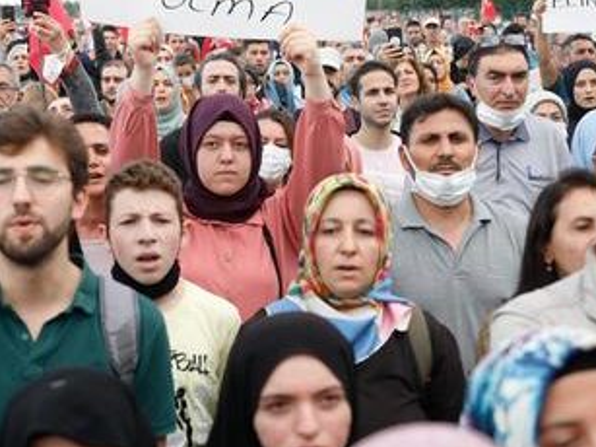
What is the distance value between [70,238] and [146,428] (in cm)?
119

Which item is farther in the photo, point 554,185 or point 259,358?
point 554,185

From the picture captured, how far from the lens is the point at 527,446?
2.17m

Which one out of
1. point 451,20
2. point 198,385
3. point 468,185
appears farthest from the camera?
point 451,20

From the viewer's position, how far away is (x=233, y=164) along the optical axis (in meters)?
4.71

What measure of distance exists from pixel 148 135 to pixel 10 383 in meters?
2.03

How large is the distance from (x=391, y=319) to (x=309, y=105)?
4.51ft

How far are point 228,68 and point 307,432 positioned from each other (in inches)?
211

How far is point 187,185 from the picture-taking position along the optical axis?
4918mm

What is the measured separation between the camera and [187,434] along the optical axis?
3623 millimetres

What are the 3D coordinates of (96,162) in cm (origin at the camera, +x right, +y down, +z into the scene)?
(-86, -26, 499)

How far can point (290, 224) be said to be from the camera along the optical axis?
15.6 ft

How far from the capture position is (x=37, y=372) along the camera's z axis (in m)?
2.92

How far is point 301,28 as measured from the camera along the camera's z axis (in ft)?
15.3

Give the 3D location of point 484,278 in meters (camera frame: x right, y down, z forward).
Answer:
(0.67, 0.20, 4.32)

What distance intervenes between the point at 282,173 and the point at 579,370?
3745 mm

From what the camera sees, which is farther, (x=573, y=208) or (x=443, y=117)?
(x=443, y=117)

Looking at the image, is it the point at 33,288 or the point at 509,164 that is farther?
the point at 509,164

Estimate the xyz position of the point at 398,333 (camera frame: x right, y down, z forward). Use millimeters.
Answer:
(301, 328, 3557)

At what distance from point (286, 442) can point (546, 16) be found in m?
7.42

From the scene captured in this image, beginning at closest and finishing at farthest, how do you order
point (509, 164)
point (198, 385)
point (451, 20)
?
1. point (198, 385)
2. point (509, 164)
3. point (451, 20)

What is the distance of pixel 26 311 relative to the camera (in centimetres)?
307

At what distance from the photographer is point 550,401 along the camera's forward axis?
7.23 feet
